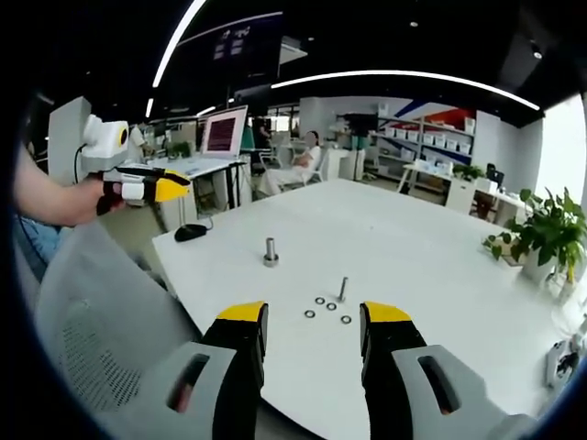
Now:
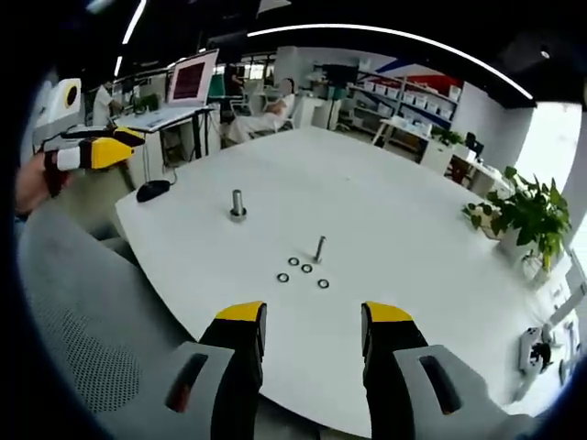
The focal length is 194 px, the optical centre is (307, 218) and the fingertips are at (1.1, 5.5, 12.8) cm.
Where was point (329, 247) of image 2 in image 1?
[352, 286]
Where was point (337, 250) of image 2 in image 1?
[360, 290]
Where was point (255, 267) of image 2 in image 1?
[285, 304]
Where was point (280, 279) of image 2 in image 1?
[307, 315]
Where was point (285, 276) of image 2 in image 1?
[311, 313]
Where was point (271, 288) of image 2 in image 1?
[299, 323]
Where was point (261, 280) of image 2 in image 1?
[290, 316]
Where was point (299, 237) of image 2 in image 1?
[325, 280]
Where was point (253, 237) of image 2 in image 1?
[284, 280]
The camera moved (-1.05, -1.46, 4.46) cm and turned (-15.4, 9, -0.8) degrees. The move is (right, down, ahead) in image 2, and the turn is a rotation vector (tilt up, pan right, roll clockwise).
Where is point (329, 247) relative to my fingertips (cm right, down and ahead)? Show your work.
Match in image 1: (352, 286)
Lens distortion: too large to triangulate
Depth: about 36.4 cm
Right of the camera = (x - centre x) * depth / focal length = (329 - 307) * 36.4 / 194 = 4.1 cm
Down from the camera = (y - centre y) * depth / focal length = (247 - 218) * 36.4 / 194 = 5.4 cm
From the fingertips = (right, down, depth) - fingertips = (4.1, 5.4, 36.4) - (1.1, 5.5, 12.8) = (3.0, -0.1, 23.6) cm
Between the fingers? no
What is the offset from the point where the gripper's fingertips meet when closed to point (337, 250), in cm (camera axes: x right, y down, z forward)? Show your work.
Match in image 1: (360, 290)
Lens distortion: too large to triangulate
Depth: about 35.9 cm
Right of the camera: about 5.8 cm
Down from the camera: about 6.2 cm
From the fingertips = (right, down, depth) - fingertips = (5.8, 6.2, 35.9) - (1.1, 5.5, 12.8) = (4.7, 0.7, 23.1) cm
Between the fingers? no
